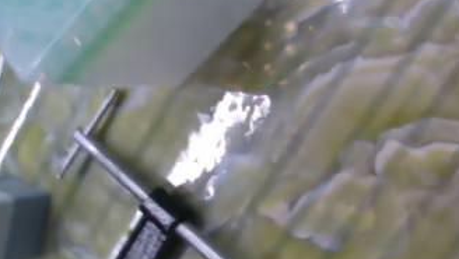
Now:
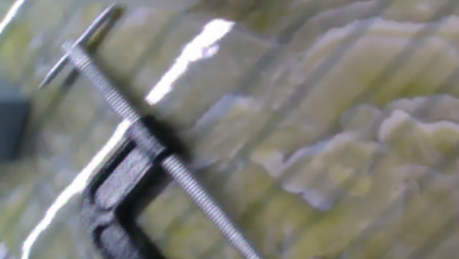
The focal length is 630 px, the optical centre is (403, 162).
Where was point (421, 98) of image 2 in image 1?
[410, 125]
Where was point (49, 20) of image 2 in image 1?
[59, 116]
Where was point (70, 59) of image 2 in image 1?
[82, 147]
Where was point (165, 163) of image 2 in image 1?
[179, 230]
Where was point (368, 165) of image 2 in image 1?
[369, 199]
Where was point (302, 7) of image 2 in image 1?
[288, 61]
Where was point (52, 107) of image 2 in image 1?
[70, 196]
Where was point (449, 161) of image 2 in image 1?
[445, 180]
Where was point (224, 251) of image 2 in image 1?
out of view
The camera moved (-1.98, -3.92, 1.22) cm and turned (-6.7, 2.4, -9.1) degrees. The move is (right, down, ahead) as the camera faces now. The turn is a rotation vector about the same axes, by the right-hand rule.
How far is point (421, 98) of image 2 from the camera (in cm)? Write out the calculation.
Same point in image 1: (410, 125)
Lens distortion: small
With the camera's turn undone = (410, 125) rotated by (6.7, -2.4, 9.1) degrees = (395, 50)
Shift in y = 50 − 98 = -48 px
Pixels from centre = 50 − 162 = -112 px
Depth = (focal length × move down − pixels from centre × move ahead) / shift = (630 × (-3.92) − (-112) × 1.22) / (-48) = (-2469.6 − (-136.64)) / (-48) = -2332.96 / (-48) = 48.6 cm
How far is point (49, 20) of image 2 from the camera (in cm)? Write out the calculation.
Same point in image 1: (59, 116)
Lens distortion: small
With the camera's turn undone = (59, 116) rotated by (6.7, -2.4, 9.1) degrees = (35, -20)
Shift in y = -20 − 20 = -40 px
Pixels from centre = -20 − 162 = -182 px
Depth = (focal length × move down − pixels from centre × move ahead) / shift = (630 × (-3.92) − (-182) × 1.22) / (-40) = (-2469.6 − (-222.04)) / (-40) = -2247.56 / (-40) = 56.2 cm
